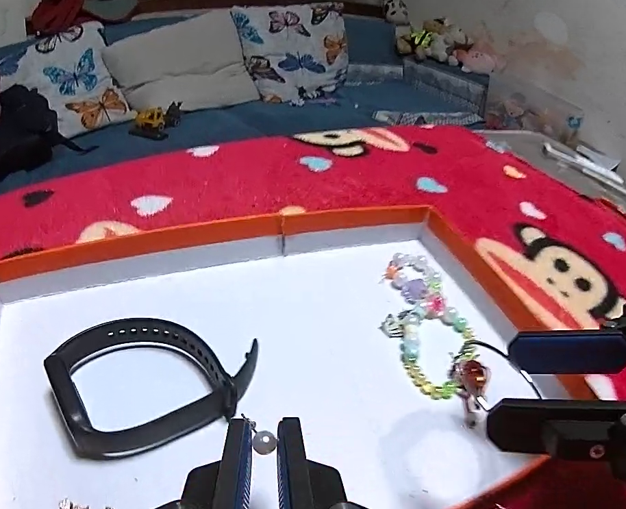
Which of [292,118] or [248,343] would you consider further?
[292,118]

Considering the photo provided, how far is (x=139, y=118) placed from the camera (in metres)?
1.331

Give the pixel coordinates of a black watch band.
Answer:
(137,386)

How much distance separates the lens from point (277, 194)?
34.4 centimetres

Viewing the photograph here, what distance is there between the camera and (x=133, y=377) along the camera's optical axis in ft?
0.598

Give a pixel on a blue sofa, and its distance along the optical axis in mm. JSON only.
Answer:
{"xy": [267, 118], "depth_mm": 1512}

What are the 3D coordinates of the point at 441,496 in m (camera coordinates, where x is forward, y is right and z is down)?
(0.158, 0.060, 0.104)

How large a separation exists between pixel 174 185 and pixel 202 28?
1.521 m

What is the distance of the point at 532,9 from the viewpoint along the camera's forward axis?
1.649m

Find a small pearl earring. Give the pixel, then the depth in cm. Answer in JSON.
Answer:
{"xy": [265, 442], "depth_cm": 12.4}

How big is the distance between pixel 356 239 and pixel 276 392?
0.136 meters

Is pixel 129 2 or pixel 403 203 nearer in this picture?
pixel 403 203

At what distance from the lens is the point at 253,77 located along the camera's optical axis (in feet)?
5.602

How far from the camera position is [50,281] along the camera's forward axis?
0.210m

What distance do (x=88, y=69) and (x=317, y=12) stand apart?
42.54 inches

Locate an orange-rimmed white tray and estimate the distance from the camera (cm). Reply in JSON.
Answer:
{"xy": [130, 245], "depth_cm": 22.7}

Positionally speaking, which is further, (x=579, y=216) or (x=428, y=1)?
(x=428, y=1)

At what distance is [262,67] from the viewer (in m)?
1.696

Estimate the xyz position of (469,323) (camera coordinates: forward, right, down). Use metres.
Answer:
(0.252, 0.100, 0.041)

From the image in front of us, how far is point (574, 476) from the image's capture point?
17.3 cm

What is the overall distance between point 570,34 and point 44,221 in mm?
2197
